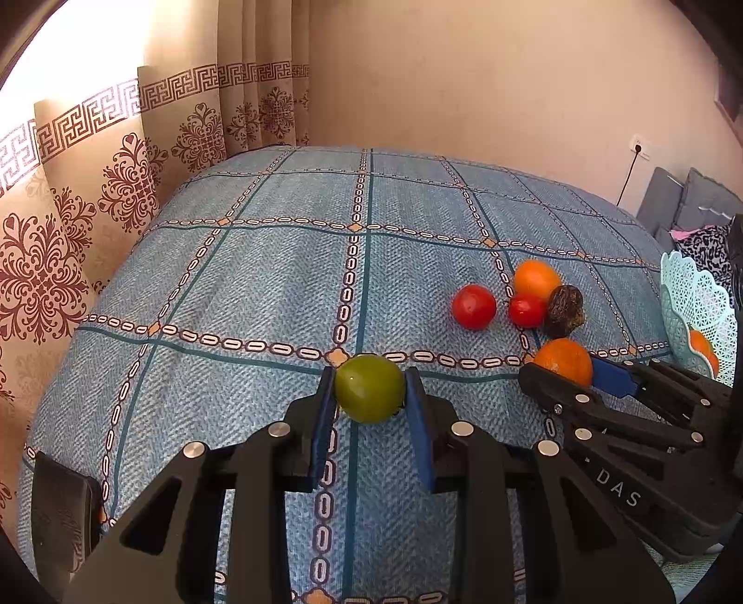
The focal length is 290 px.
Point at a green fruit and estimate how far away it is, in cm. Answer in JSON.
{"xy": [370, 384], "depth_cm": 10.8}
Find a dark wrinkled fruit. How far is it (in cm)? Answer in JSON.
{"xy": [566, 315], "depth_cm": 16.1}
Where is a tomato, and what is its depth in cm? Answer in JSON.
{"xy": [473, 305], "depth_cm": 17.2}
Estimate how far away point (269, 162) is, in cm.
36.5
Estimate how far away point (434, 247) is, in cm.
23.9
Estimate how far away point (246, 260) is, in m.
0.207
